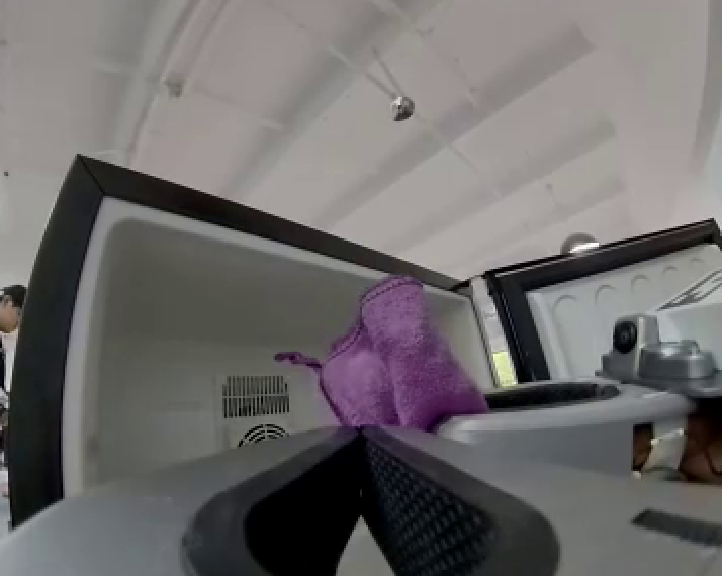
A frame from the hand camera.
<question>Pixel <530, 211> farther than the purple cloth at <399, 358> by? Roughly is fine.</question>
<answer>about 4.2 m</answer>
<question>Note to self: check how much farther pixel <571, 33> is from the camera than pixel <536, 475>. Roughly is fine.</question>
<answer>about 1.9 m</answer>
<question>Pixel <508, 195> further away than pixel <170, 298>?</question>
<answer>yes</answer>
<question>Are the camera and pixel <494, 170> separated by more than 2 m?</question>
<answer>yes</answer>
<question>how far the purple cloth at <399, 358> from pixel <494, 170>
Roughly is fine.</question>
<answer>about 4.2 m</answer>
